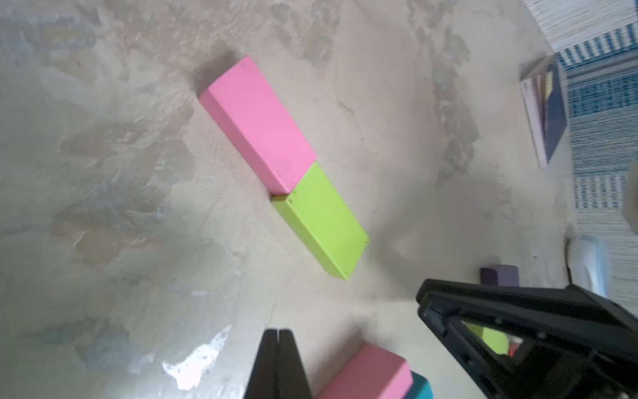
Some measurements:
**What depth does the camera see pixel (239, 345) at?**
Approximately 124mm.

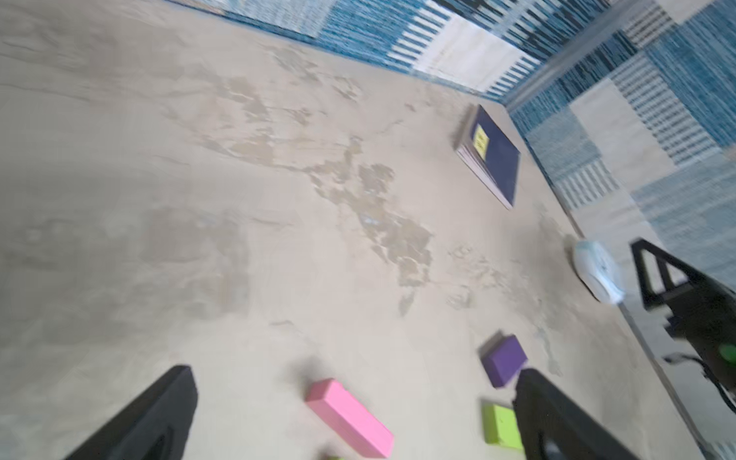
**What depth does the camera see pixel (692, 134) at?**
Approximately 602mm.

